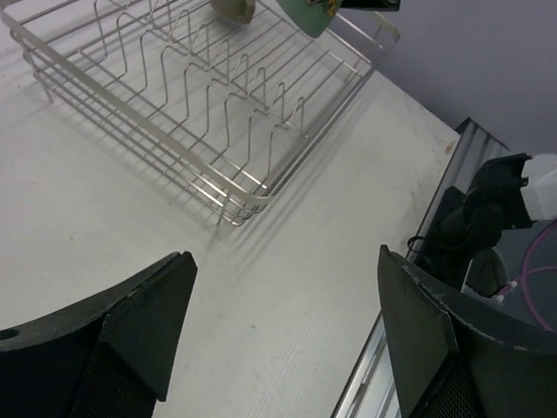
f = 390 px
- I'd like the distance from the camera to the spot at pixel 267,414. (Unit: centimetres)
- 37.1 cm
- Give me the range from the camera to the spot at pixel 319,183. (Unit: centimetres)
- 53.4 cm
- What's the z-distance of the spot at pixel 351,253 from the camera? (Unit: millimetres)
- 495 mm
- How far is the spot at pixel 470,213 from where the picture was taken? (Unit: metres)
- 0.453 m
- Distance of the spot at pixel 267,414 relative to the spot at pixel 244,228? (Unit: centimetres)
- 19.7 cm
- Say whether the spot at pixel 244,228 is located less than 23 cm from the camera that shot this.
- no
